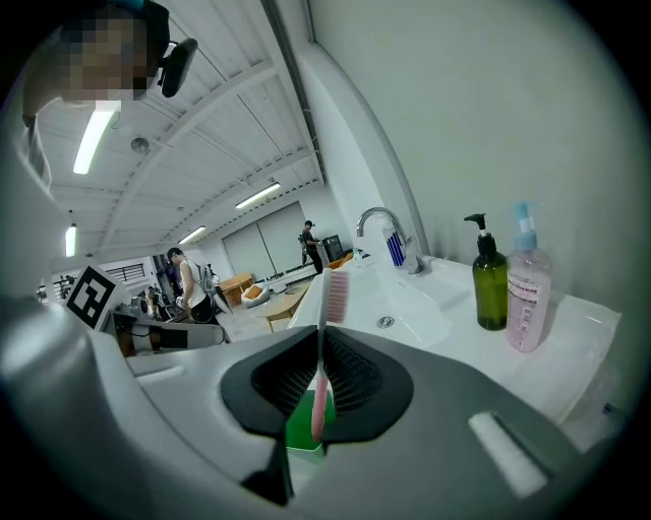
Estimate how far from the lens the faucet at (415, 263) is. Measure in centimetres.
42.2 cm
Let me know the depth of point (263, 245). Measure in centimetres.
436.5 cm
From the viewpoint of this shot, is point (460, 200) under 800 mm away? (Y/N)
Y
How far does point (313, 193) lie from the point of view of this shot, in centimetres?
411.3 cm
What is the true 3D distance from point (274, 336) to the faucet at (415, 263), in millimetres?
454 mm
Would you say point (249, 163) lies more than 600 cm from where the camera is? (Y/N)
N
